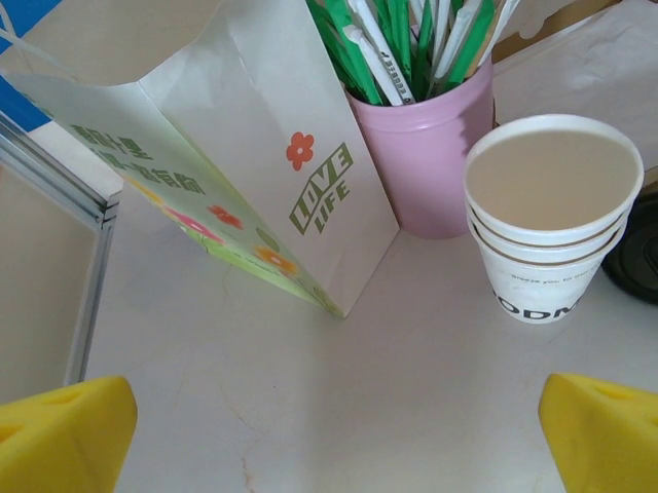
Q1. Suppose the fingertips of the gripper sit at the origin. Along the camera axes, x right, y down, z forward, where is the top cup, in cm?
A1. (12.2, -7.2, 13.0)

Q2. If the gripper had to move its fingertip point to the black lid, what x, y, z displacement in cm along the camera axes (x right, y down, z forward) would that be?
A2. (22.7, -2.1, 20.9)

